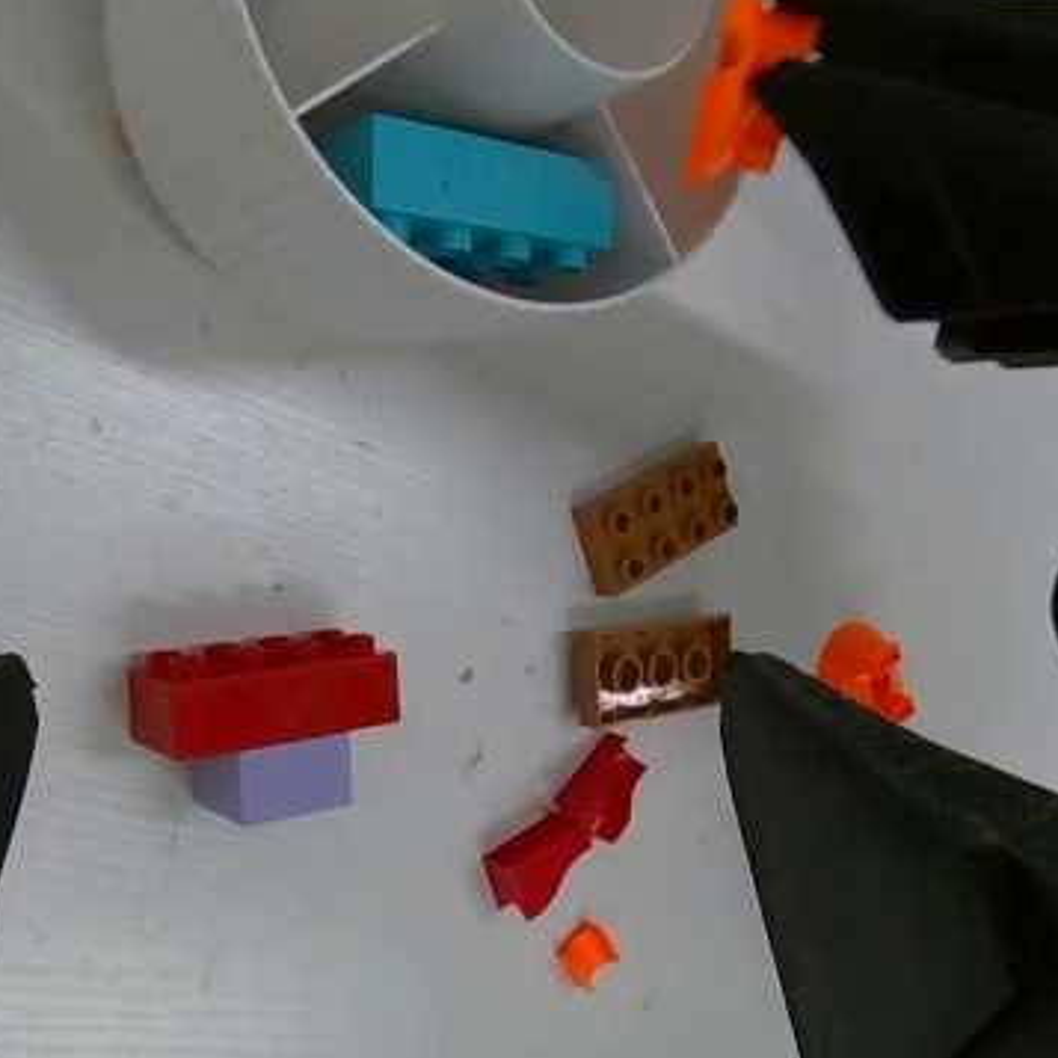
Would pushing the teal lego at (x=520, y=211) away from the red lego at (x=211, y=700) send it rightward in this image? Yes.
Counting pixel rows from the top of the image, which of the red lego at (x=211, y=700) or the teal lego at (x=520, y=211) has the higher row index? The red lego.
